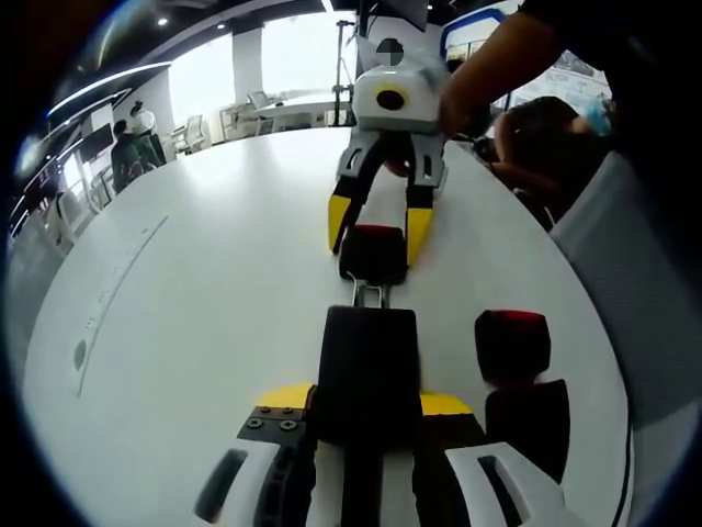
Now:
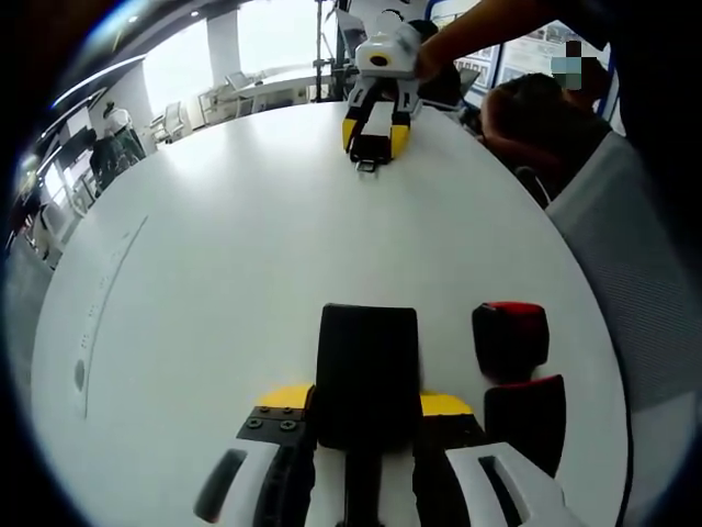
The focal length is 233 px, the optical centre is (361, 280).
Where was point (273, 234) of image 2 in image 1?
[285, 244]
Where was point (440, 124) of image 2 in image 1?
[448, 151]
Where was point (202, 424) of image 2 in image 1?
[197, 416]
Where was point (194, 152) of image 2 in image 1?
[212, 165]
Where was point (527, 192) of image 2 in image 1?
[531, 215]
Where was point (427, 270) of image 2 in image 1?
[430, 282]
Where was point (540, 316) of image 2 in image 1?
[541, 323]
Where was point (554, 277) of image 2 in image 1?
[556, 292]
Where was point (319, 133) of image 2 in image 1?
[335, 157]
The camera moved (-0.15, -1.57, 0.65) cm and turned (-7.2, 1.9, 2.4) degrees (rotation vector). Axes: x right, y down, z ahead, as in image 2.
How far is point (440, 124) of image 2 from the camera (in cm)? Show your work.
Match in image 1: (448, 151)
Lens distortion: too large to triangulate
Depth ≈ 38.5 cm
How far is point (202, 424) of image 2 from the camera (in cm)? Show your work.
Match in image 1: (197, 416)
Lens distortion: too large to triangulate
Depth ≈ 10.4 cm
